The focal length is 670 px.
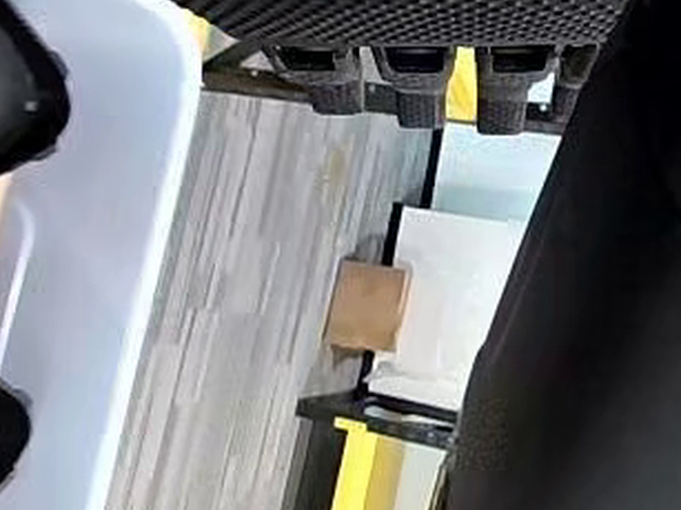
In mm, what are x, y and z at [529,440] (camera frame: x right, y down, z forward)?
(22, 21, 78)

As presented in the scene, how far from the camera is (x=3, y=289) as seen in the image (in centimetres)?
50.6

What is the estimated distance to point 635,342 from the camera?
0.206 feet

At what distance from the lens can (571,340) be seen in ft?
0.23

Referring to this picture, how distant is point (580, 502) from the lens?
7.4 centimetres

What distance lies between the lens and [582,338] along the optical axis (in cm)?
6.7

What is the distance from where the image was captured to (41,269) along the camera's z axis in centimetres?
51.0

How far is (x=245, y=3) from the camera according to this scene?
0.09m

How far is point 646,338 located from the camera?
2.44 inches

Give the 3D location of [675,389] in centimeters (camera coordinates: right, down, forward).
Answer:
(3.2, 1.3, 6.2)

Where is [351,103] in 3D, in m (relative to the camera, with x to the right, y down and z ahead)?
(0.003, -0.036, 0.158)

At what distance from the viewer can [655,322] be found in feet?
0.20
